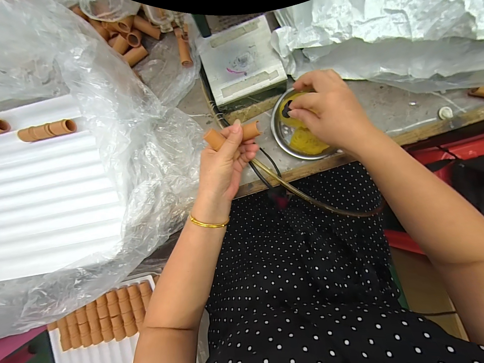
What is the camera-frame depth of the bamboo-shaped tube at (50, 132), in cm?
40.6
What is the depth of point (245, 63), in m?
0.337
